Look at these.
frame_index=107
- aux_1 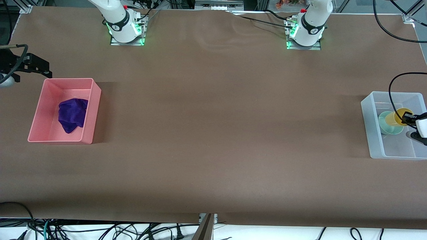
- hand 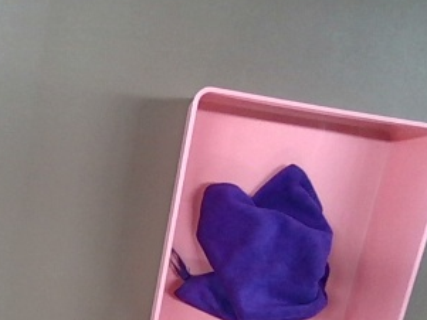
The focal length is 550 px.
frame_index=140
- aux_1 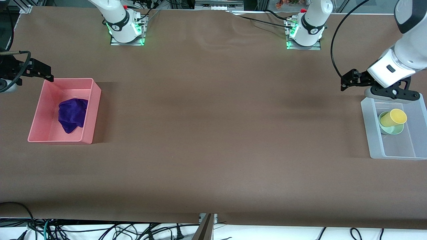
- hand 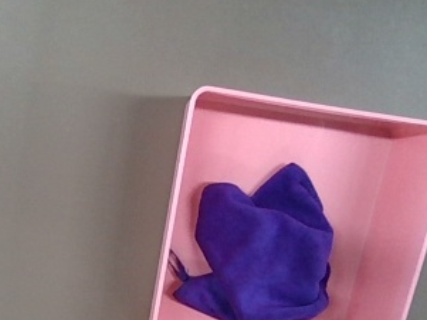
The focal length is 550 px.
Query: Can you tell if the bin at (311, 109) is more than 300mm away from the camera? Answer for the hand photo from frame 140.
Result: Yes.
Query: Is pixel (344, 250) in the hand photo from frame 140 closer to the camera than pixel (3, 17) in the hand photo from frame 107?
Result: No.
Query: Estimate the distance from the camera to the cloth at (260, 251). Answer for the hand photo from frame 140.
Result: 566mm.
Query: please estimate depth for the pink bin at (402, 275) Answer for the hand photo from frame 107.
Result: 574mm.
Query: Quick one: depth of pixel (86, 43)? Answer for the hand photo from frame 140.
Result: 555mm.
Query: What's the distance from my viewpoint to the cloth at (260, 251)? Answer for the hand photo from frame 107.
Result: 577mm.
